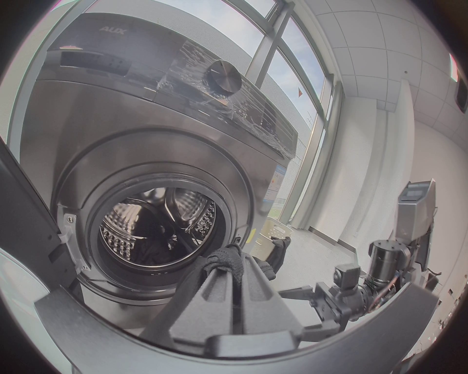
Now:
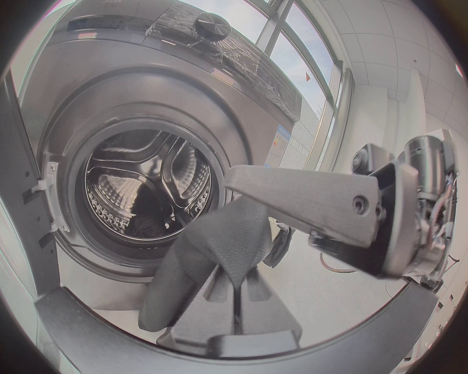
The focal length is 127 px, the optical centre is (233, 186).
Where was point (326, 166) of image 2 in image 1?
[318, 175]
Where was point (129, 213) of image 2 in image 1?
[132, 236]
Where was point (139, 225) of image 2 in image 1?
[145, 249]
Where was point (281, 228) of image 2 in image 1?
[275, 244]
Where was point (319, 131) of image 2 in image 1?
[310, 143]
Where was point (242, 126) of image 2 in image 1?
[246, 174]
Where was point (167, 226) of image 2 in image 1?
[170, 247]
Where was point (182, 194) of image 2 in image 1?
[183, 216]
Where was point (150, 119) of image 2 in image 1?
[166, 179]
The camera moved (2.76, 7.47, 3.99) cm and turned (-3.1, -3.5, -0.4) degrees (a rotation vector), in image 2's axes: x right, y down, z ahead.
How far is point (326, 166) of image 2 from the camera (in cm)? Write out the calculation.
In image 1: (318, 175)
Lens distortion: too large to triangulate
Depth by eye ≈ 165.5 cm
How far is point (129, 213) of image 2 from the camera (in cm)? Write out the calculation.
In image 1: (132, 236)
Lens distortion: too large to triangulate
Depth by eye ≈ 41.5 cm
